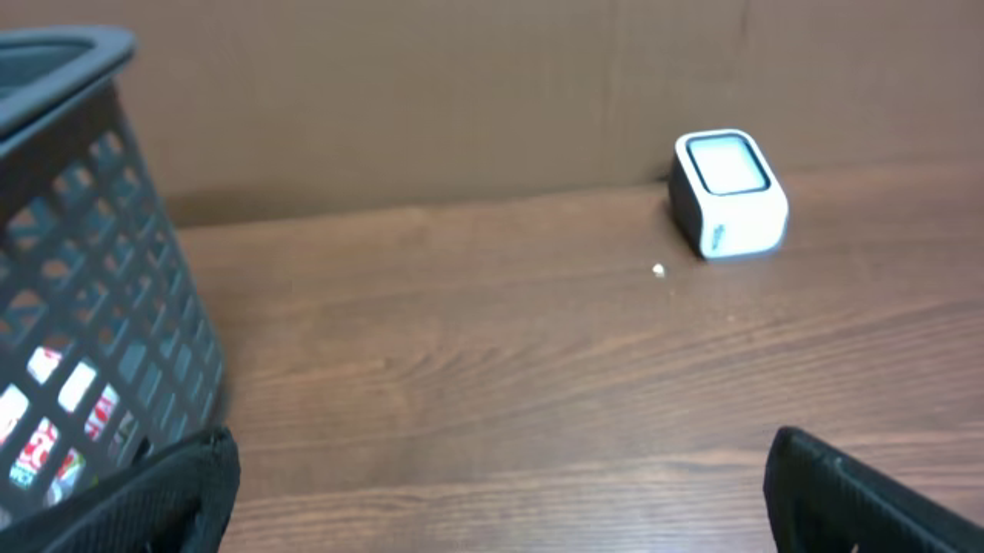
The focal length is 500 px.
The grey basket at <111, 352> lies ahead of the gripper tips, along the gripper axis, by 15 cm.
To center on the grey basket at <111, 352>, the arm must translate left.
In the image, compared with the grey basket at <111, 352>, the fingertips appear lower.
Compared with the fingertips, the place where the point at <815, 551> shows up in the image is lower.
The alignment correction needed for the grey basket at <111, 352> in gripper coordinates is 21 cm to the left and 8 cm down.
